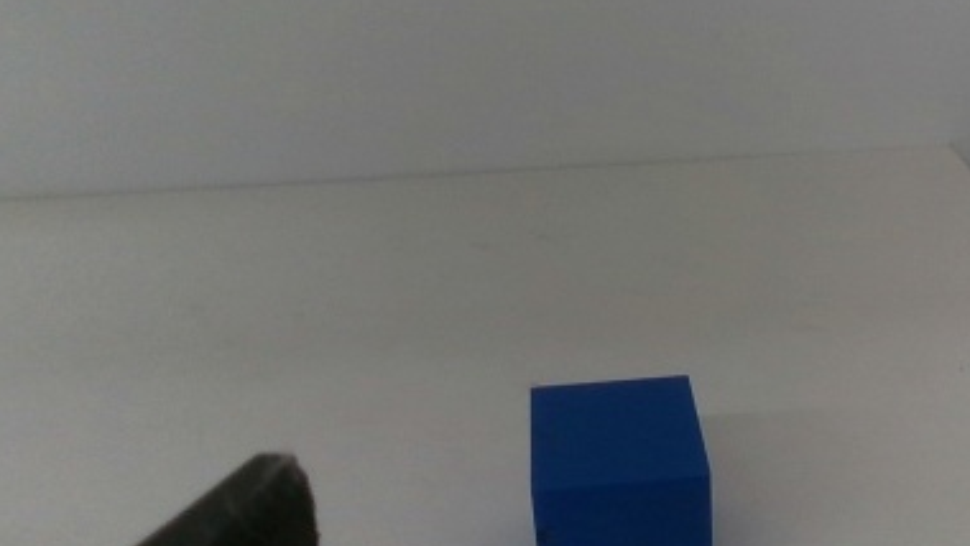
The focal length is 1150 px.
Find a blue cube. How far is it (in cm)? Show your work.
Pixel: (616, 437)
Opposite edges: (535, 506), (708, 492)
Size in the image = √((708 - 535)² + (506 - 492)²) = 174 px
Physical size ≈ 4.7 cm
Distance = focal length × physical size / size in the image = 1150 × 4.7 / 174 = 31.1 cm
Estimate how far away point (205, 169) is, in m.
0.66
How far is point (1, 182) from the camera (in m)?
0.67
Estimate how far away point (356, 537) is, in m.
0.37
